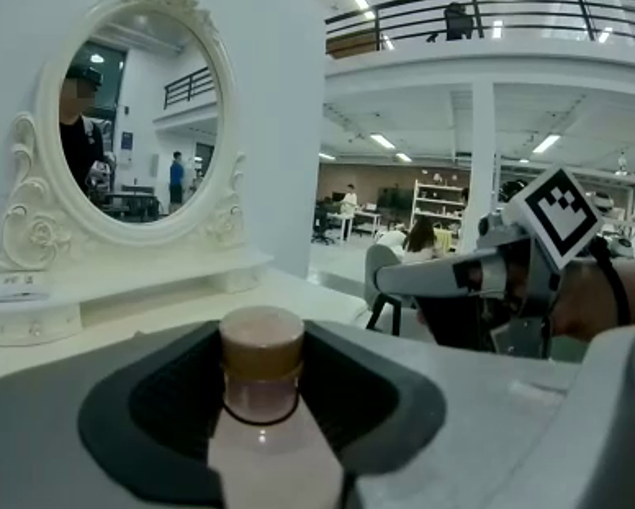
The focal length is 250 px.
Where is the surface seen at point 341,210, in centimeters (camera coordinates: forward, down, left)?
(559.1, -97.6, -55.0)

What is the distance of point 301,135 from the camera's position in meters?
1.019

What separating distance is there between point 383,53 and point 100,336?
3.433m

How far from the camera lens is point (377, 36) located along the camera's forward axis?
2.469 m

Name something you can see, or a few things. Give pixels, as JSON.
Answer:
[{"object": "small bottle", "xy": [264, 432]}]

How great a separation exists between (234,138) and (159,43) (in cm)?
34.9

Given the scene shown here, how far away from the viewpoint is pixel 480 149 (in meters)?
2.220

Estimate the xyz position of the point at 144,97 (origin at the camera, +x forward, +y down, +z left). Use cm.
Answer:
(41.8, -37.4, 40.8)

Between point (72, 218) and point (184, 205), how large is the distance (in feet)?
1.007

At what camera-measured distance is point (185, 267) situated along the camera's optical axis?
0.568 m

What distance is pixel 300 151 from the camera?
1.035 meters

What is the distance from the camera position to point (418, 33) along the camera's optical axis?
7.874ft

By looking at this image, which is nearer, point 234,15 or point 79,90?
point 79,90

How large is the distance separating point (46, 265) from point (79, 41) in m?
0.482

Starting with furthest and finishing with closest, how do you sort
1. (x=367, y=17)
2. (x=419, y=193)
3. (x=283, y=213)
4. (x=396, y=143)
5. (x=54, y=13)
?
(x=419, y=193)
(x=396, y=143)
(x=367, y=17)
(x=283, y=213)
(x=54, y=13)

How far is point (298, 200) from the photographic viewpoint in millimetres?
1108

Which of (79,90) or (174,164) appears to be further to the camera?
(174,164)

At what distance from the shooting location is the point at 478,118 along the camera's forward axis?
84.25 inches
